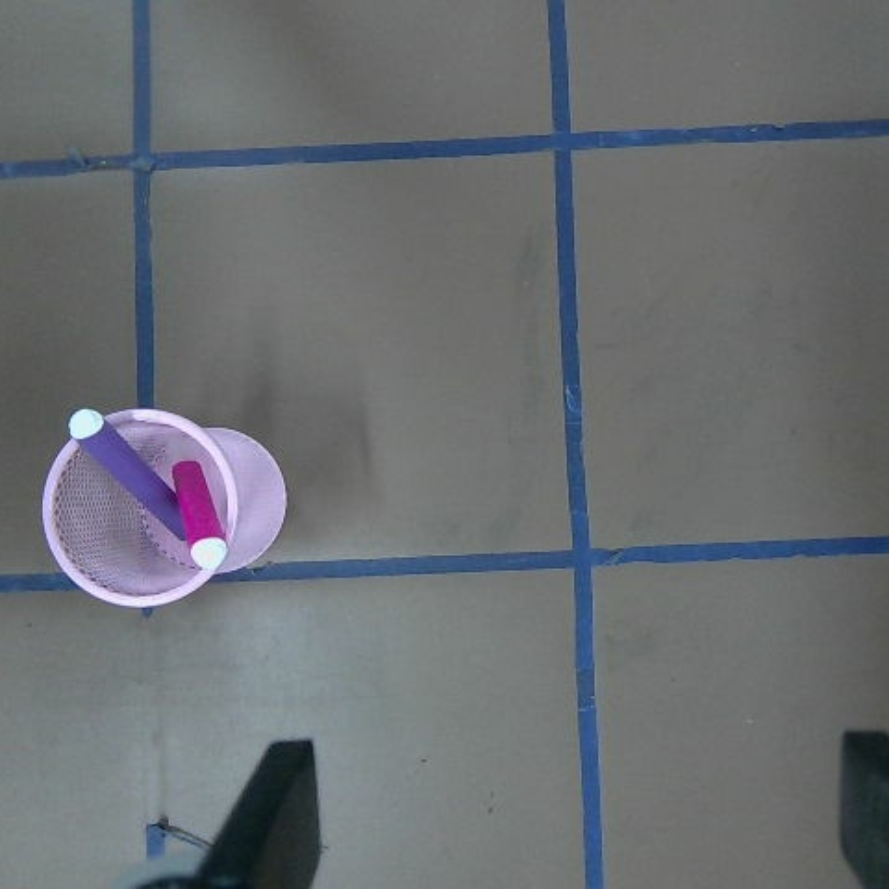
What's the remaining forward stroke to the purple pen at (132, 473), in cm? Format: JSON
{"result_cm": 22.6}
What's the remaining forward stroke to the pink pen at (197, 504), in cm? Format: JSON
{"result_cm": 24.2}
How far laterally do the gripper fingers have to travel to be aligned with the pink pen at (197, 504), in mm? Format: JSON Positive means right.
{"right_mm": -158}
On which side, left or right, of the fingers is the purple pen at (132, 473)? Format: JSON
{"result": "left"}
